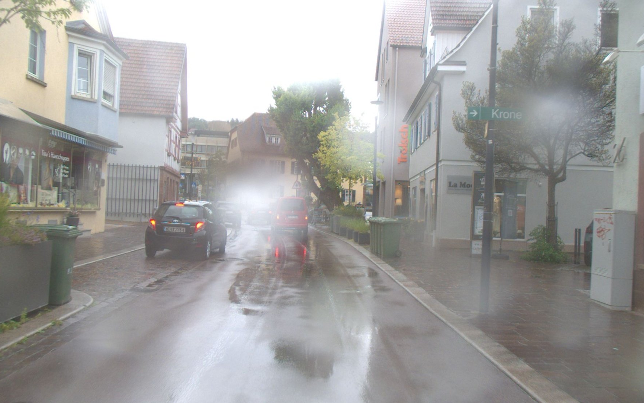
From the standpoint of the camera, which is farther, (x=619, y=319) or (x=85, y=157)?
(x=85, y=157)

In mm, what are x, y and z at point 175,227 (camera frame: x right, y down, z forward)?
(-3830, 648, 15330)

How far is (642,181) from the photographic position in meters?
9.00

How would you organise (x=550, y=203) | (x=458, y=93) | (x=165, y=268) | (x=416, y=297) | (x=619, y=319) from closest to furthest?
(x=619, y=319), (x=416, y=297), (x=165, y=268), (x=550, y=203), (x=458, y=93)

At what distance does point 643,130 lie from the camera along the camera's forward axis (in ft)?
29.7

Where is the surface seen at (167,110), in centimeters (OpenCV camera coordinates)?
(-882, -492, 3341)

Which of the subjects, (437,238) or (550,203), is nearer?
(550,203)

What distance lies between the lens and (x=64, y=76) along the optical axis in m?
18.3

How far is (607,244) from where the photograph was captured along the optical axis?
933 cm

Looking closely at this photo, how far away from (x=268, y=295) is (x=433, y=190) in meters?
16.1

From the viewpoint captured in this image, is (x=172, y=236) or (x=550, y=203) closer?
(x=172, y=236)

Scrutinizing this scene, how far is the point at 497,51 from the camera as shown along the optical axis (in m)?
8.54

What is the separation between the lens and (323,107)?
4322 centimetres

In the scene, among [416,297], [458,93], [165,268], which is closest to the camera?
[416,297]

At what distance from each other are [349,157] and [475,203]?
12062 mm

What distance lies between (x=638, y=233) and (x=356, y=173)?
2108 centimetres

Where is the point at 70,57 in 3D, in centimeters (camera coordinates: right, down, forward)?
(-801, -437, 1867)

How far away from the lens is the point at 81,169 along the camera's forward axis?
73.8 ft

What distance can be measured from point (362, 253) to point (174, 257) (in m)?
6.26

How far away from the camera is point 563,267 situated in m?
16.2

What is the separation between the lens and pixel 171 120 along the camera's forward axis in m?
33.9

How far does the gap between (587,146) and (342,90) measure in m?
24.3

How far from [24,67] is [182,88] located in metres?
24.3
